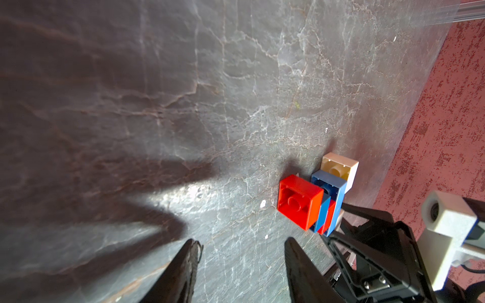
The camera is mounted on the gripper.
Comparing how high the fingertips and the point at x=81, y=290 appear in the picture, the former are higher.
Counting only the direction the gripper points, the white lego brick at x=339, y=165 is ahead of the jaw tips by 100 mm.
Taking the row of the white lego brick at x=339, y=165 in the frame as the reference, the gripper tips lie below it.
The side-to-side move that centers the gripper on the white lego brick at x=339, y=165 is 110 mm right.
